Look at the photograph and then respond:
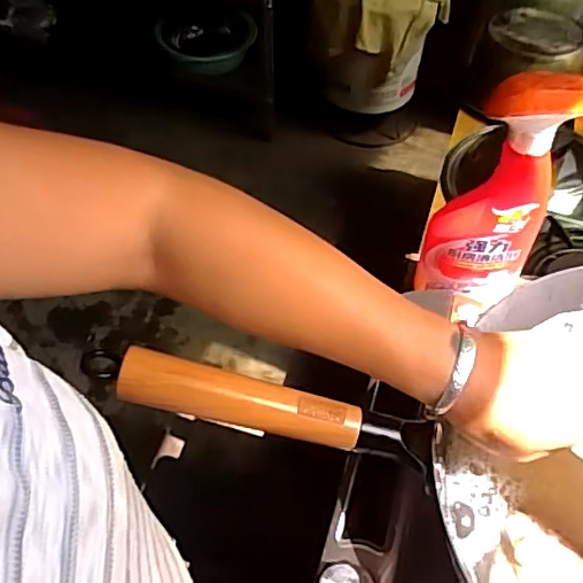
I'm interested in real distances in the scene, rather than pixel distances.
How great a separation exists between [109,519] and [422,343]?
196 millimetres

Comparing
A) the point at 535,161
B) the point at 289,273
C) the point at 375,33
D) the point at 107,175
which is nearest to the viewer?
the point at 107,175

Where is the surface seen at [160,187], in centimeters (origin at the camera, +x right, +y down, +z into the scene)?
(-7.0, -5.5, 34.2)

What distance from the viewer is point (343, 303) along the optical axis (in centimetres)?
36.6

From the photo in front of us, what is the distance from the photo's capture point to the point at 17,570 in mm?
215

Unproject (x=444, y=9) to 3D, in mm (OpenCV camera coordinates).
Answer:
(404, -744, 1698)

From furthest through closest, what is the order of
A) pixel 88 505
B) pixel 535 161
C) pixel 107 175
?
pixel 535 161 → pixel 107 175 → pixel 88 505

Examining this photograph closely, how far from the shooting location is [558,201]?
114.5 centimetres

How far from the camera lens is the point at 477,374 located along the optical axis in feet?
1.230

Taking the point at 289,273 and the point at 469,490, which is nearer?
the point at 289,273

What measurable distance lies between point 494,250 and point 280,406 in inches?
11.44

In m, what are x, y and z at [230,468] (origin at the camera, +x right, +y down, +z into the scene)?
(-0.131, 0.379, 1.379)

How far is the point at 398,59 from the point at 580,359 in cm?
138.5

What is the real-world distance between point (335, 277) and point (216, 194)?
82 millimetres

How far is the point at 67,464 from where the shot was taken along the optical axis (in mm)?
244

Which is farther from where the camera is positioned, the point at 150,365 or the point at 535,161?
the point at 535,161

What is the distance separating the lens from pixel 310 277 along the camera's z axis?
0.362 m

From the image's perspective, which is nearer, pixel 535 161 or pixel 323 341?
pixel 323 341

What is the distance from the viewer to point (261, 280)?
1.183 feet

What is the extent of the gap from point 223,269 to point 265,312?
0.035 metres

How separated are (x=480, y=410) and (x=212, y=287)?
168mm

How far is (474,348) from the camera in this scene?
0.380m

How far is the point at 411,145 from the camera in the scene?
190.8 centimetres
